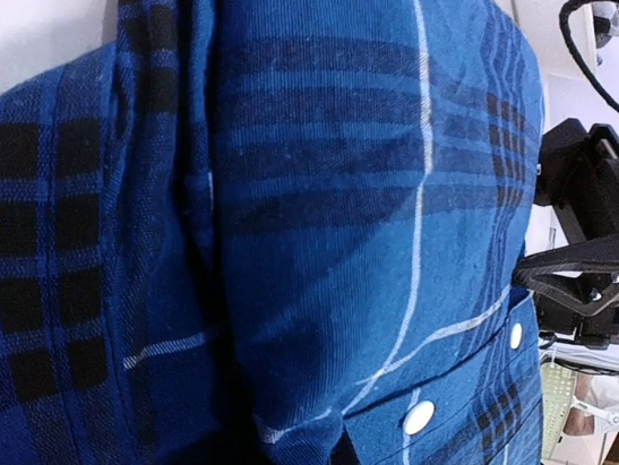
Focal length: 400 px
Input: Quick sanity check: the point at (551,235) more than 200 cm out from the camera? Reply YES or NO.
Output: NO
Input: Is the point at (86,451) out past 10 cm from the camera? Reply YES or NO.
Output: NO
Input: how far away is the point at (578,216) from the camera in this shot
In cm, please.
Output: about 21 cm
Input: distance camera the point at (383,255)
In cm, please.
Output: about 8 cm
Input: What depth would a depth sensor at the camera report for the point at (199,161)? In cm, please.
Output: about 7 cm
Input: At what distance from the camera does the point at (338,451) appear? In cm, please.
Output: about 7 cm
